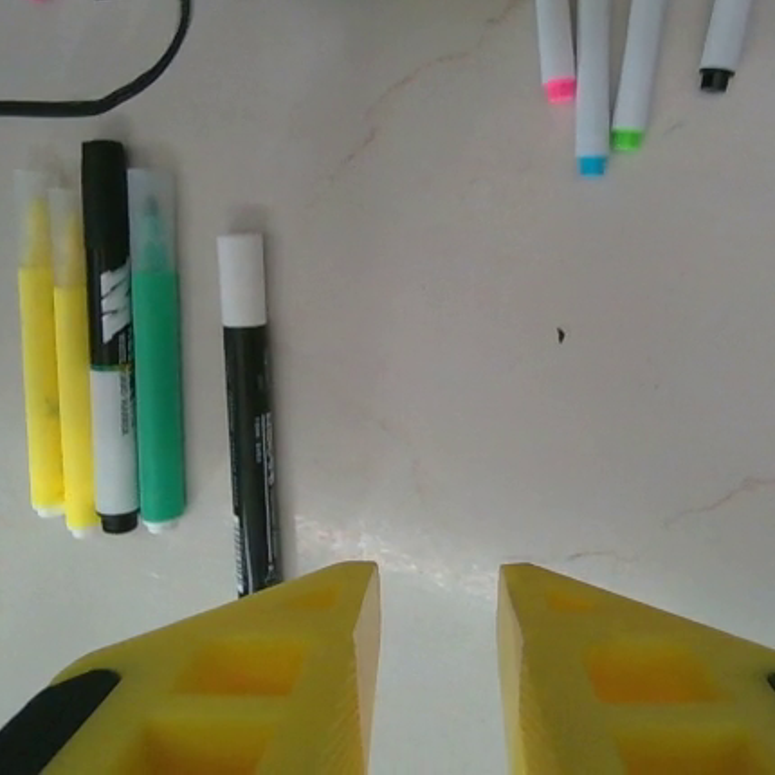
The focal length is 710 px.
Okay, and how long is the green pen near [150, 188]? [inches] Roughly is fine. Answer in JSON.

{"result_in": 5}

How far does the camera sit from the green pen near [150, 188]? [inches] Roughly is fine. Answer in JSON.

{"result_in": 10}

